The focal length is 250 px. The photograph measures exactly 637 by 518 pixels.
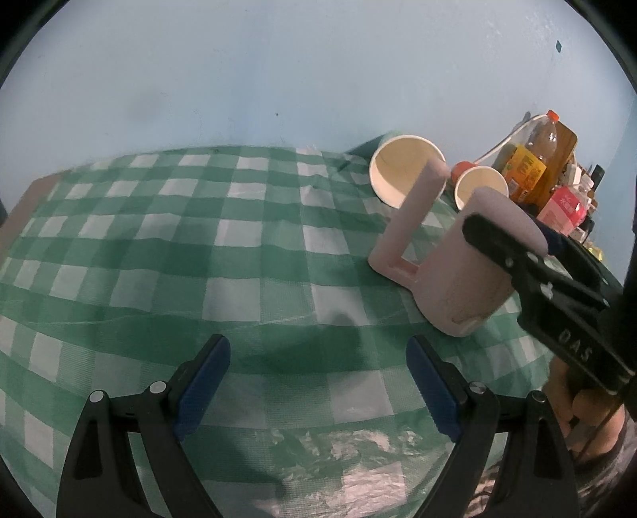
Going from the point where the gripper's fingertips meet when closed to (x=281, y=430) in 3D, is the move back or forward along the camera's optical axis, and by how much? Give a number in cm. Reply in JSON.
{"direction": "back", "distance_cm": 3.0}

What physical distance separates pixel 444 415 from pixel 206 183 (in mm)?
247

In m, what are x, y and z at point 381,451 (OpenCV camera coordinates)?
(0.035, 0.098, 0.102)

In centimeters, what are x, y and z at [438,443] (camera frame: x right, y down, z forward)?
(7.5, 10.7, 10.7)

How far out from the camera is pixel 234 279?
0.15 meters

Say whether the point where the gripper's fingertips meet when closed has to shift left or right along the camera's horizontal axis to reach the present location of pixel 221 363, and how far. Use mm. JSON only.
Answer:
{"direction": "left", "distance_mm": 41}

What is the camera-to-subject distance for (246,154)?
10.25 inches

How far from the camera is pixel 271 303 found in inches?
5.76

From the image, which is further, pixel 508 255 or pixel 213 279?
pixel 213 279

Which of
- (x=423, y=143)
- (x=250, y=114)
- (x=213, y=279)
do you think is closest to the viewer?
(x=213, y=279)

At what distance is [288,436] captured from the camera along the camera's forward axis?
0.10 metres

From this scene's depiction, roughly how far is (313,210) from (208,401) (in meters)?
0.18

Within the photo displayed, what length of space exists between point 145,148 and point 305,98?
21.1cm

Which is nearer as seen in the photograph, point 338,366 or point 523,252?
point 523,252

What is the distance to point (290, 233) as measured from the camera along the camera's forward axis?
0.621 ft

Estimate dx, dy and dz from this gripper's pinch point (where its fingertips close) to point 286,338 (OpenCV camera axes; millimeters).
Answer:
(-17, 5, 3)

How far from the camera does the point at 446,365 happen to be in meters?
0.08

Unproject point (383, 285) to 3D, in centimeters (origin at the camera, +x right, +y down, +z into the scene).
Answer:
(5.0, 1.3, 17.8)

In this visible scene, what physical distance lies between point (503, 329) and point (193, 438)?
25.7 cm

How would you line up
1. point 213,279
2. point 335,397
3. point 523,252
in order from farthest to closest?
1. point 213,279
2. point 335,397
3. point 523,252

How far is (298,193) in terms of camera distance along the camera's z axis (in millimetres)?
229

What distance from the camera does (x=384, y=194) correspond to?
0.857 feet

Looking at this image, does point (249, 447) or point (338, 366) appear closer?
point (249, 447)

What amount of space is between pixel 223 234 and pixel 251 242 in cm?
2.3

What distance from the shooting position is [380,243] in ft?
0.56

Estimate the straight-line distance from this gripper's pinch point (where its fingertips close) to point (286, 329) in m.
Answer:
0.02
